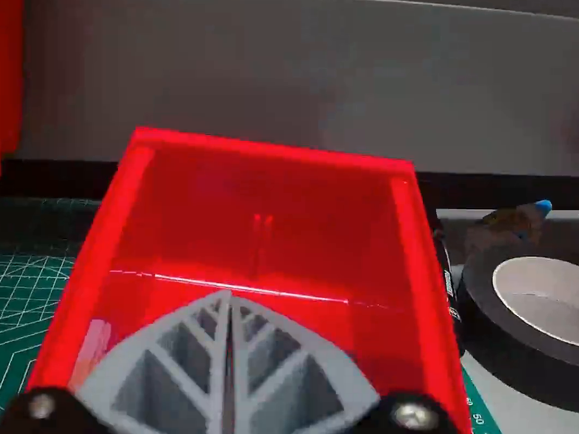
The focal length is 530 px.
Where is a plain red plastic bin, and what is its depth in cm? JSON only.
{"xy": [320, 235], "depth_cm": 21.2}
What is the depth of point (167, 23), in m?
0.221
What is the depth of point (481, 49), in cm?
23.2
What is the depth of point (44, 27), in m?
0.220
